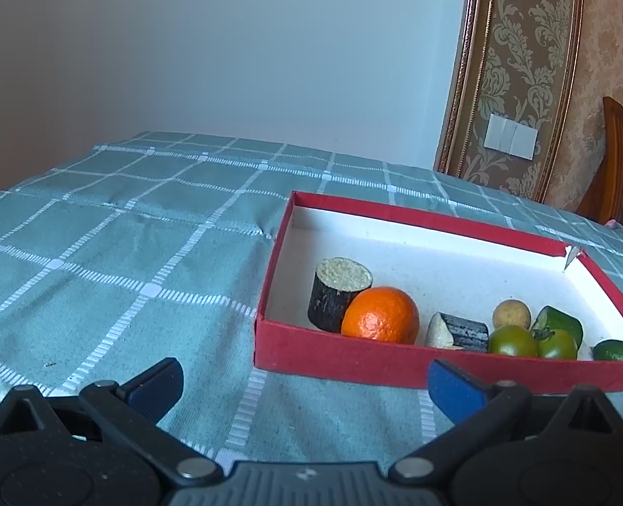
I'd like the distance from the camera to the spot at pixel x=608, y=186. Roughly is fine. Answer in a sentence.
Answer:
Seen from the camera, the spot at pixel x=608, y=186 lies at a depth of 86 cm.
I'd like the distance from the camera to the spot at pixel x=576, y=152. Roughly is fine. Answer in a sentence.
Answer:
Seen from the camera, the spot at pixel x=576, y=152 lies at a depth of 93 cm.
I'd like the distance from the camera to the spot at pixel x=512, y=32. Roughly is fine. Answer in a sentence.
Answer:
Seen from the camera, the spot at pixel x=512, y=32 lies at a depth of 69 cm.
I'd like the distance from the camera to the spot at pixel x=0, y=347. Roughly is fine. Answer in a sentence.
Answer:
Seen from the camera, the spot at pixel x=0, y=347 lies at a depth of 15 cm.
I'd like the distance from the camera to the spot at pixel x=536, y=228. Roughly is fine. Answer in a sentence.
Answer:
Seen from the camera, the spot at pixel x=536, y=228 lies at a depth of 47 cm.
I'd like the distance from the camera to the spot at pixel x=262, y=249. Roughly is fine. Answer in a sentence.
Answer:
Seen from the camera, the spot at pixel x=262, y=249 lies at a depth of 29 cm.
